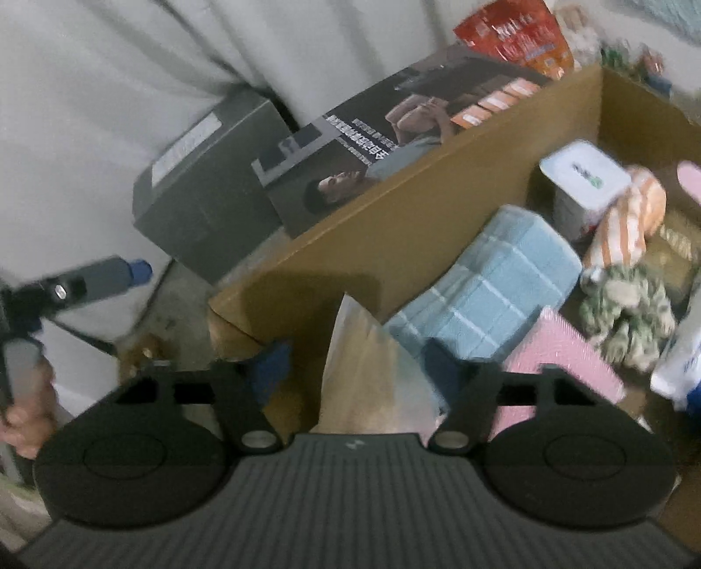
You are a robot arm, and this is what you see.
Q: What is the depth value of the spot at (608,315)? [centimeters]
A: Depth: 17.2 centimeters.
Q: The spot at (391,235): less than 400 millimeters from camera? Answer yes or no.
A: Yes
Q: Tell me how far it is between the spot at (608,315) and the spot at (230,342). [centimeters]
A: I get 25.2 centimeters.
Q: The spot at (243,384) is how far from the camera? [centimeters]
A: Roughly 7.8 centimeters.
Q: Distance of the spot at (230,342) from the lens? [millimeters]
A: Roughly 195 millimeters from the viewpoint.
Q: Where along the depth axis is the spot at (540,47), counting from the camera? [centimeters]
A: Looks like 90.0 centimeters.
